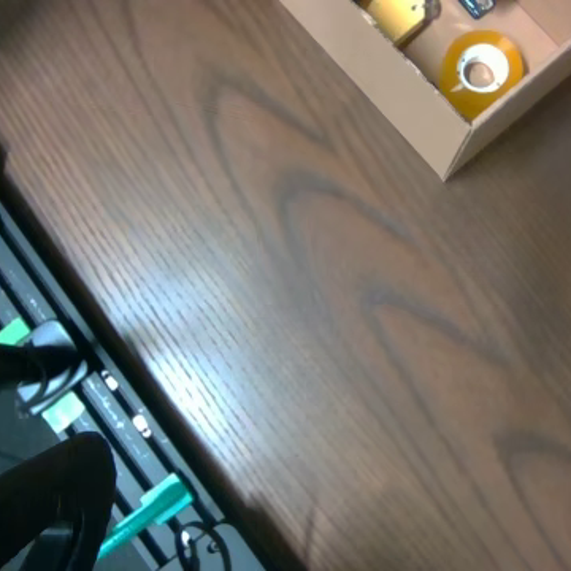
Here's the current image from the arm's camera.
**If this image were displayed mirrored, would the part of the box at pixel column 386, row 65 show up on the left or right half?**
left

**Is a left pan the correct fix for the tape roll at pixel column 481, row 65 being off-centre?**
no

